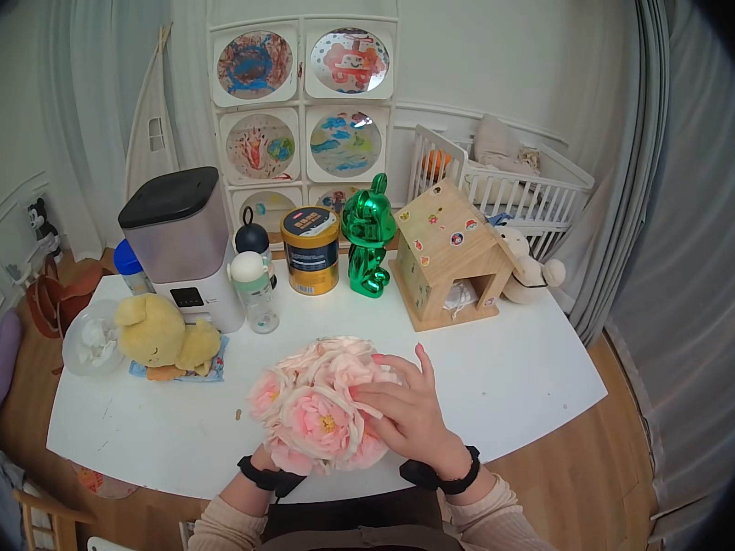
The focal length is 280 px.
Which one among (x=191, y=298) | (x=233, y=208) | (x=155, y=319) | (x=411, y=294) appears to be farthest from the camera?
(x=233, y=208)

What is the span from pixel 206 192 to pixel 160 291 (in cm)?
22.5

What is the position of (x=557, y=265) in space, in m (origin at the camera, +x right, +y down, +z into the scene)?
(0.486, -0.022, 0.605)

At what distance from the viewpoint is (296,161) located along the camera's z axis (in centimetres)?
150.2

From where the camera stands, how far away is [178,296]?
1.503 ft

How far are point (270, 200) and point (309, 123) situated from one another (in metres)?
0.574

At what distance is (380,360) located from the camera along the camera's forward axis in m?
0.293

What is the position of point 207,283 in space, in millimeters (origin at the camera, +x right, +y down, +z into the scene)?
(-295, 16, 464)

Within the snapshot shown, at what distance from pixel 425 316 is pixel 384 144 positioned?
1239 mm

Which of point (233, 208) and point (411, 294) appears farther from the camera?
point (233, 208)

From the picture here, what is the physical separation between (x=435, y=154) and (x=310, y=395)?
1.464 m

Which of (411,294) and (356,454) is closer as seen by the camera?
(356,454)

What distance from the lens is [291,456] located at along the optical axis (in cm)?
25.3

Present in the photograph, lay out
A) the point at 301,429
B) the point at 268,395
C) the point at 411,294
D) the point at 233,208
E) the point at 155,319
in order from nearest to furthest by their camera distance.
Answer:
1. the point at 301,429
2. the point at 268,395
3. the point at 155,319
4. the point at 411,294
5. the point at 233,208

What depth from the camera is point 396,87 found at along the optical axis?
1280 mm

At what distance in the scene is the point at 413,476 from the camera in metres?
0.295

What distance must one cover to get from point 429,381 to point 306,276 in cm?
41.1

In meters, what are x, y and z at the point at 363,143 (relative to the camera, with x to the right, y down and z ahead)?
(-0.017, -0.748, 1.492)

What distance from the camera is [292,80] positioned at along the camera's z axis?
1.158 meters

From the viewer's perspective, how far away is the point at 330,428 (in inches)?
9.61

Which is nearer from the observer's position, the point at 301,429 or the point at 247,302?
the point at 301,429

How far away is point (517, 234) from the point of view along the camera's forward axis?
0.698 m

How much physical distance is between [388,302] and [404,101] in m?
1.243
